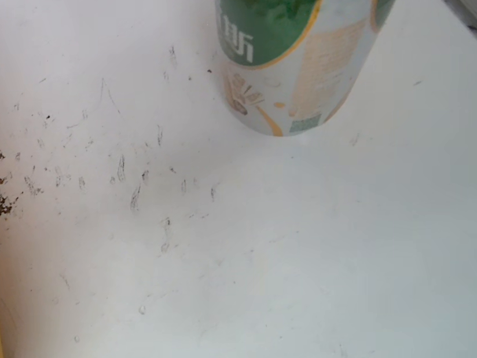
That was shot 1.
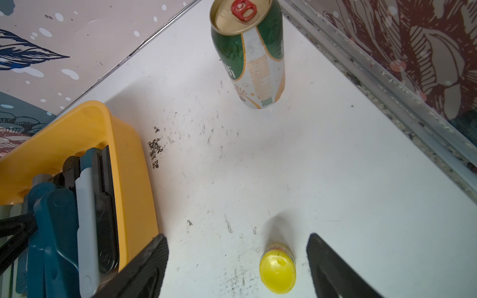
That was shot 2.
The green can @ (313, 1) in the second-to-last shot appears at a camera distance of 12.9 cm.
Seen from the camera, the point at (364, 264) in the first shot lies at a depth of 21.3 cm.
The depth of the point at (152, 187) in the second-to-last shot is 22.1 cm.
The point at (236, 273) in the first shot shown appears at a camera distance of 20.9 cm.
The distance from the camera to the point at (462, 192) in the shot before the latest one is 22.2 cm.
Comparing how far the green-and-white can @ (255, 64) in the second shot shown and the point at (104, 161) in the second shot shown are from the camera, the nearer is the green-and-white can @ (255, 64) in the second shot shown.
